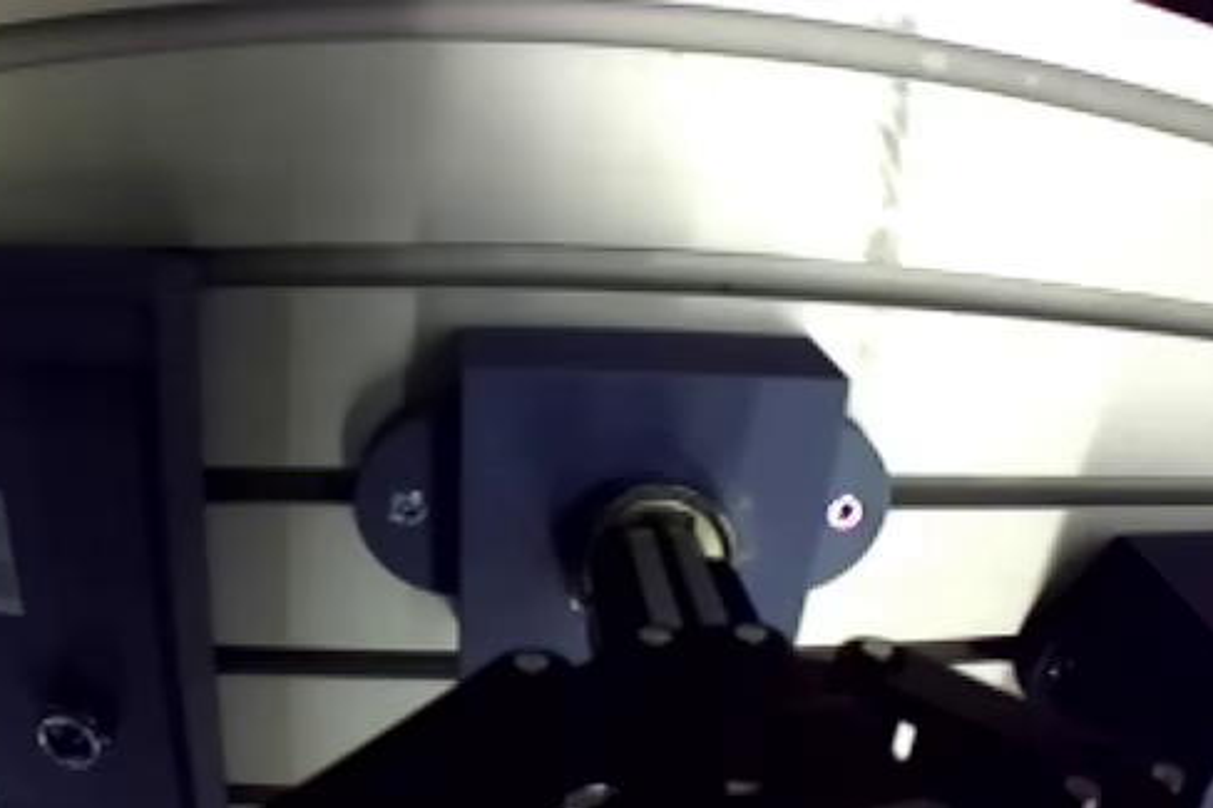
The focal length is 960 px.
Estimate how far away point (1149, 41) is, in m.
0.161
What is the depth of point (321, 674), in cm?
23.6
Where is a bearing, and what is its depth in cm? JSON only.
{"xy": [664, 505], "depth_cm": 17.9}
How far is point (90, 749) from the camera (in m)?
0.225
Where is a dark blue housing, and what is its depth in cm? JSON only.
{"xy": [535, 423], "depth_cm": 17.7}
